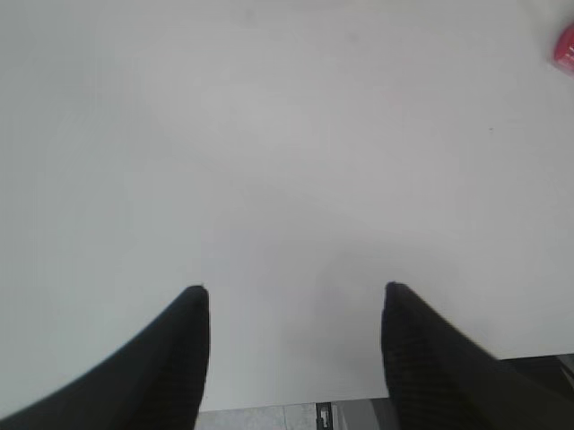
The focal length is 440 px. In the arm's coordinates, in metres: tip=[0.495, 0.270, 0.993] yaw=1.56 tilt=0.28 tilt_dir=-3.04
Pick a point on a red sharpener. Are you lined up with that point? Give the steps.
Red sharpener: pixel (565, 46)
Where the gripper would land: (300, 215)
Offset right in the picture ≈ 0.189 m
Offset up in the picture ≈ 0.127 m
Picture right, in the arm's axes = (cos(yaw), sin(yaw)) = (cos(1.56), sin(1.56)) = (0.011, 1.000)
Picture up, in the arm's axes = (-sin(yaw), cos(yaw)) = (-1.000, 0.011)
Move = offset right × picture right + offset up × picture up = 0.189 × (0.011, 1.000) + 0.127 × (-1.000, 0.011) = (-0.125, 0.190) m
New position = tip + move = (0.495, 0.270) + (-0.125, 0.190) = (0.370, 0.460) m
Length of the move = √((-0.125)² + 0.190²) = 0.227 m
Lined up (within 0.02 m)? 0.227 ≥ 0.02, so no
